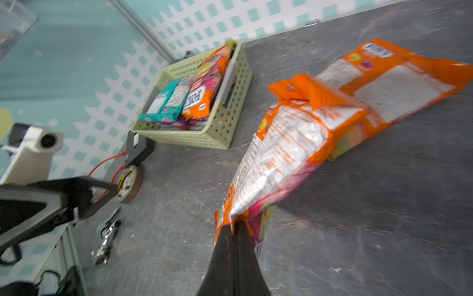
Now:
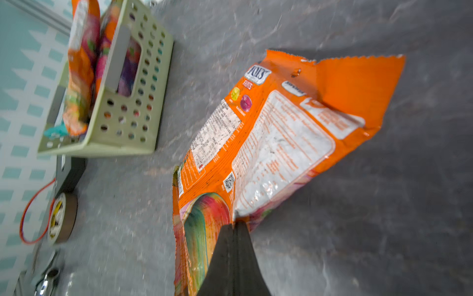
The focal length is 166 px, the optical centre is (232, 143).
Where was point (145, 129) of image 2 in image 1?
[227, 132]
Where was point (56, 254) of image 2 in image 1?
[118, 211]
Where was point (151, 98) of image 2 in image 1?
[234, 111]
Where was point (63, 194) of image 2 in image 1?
[134, 166]
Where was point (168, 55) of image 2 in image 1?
[248, 85]
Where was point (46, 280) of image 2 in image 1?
[111, 227]
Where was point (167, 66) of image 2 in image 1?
[246, 92]
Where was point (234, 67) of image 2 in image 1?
hidden
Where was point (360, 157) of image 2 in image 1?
[389, 178]
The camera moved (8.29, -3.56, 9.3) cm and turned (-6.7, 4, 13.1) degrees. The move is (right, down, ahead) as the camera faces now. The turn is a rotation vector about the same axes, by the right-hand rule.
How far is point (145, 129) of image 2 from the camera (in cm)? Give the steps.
Same point in image 1: (227, 132)
Lens distortion: small
Without the rotation = (227, 132) rotated by (6.7, -4, -13.1) degrees = (211, 115)
Parallax in x = 211 - 145 = 66 px
Pixels from centre = 211 - 232 = -21 px
Depth = (focal length × move right - pixels from centre × move ahead) / parallax = (166 × 8.29 - (-21) × 9.3) / 66 = (1376.14 - (-195.3)) / 66 = 1571.44 / 66 = 23.8 cm
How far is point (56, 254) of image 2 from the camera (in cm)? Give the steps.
Same point in image 1: (118, 211)
Lens distortion: small, but non-square pixels can throw off triangulation
Estimated depth ≈ 36.9 cm
